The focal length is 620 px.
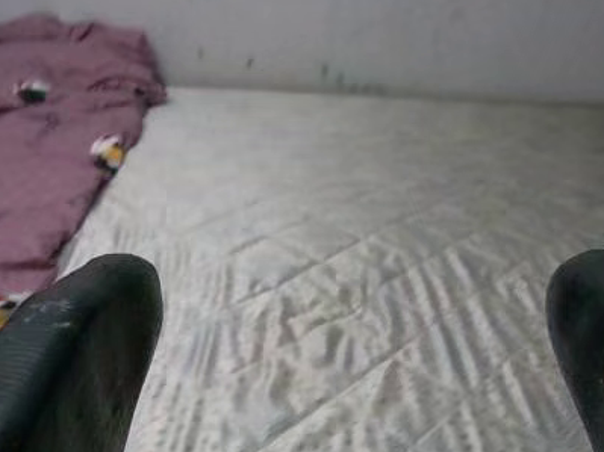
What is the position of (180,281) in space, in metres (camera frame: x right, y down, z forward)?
(-0.148, 0.069, 0.767)

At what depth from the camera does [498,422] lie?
58.3 centimetres

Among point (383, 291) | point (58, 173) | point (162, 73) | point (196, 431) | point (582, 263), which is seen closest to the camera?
point (582, 263)

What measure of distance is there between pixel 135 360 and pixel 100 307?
1.8 centimetres

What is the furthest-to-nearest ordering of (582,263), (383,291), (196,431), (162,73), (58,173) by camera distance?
1. (162,73)
2. (58,173)
3. (383,291)
4. (196,431)
5. (582,263)

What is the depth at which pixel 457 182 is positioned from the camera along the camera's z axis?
3.542 feet

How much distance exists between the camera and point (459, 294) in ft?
2.54

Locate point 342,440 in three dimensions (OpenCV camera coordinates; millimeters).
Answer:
(37, 195, 555)

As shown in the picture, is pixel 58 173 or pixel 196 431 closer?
pixel 196 431

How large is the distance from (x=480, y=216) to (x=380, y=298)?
0.29 m

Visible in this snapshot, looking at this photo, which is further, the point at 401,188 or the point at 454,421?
the point at 401,188

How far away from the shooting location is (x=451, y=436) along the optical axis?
564mm

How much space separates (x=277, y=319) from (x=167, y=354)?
131 millimetres

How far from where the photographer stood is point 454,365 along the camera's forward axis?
655 mm

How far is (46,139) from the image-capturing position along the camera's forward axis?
1081 millimetres

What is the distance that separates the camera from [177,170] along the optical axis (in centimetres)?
106.1

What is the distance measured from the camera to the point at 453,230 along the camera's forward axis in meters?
0.92

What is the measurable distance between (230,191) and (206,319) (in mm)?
337

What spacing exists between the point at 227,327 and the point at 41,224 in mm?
324

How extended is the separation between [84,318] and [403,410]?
1.825 ft

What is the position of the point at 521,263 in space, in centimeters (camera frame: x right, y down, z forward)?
(30.2, 5.3, 84.8)

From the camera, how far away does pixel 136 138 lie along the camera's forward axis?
45.97 inches

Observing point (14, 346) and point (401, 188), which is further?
point (401, 188)
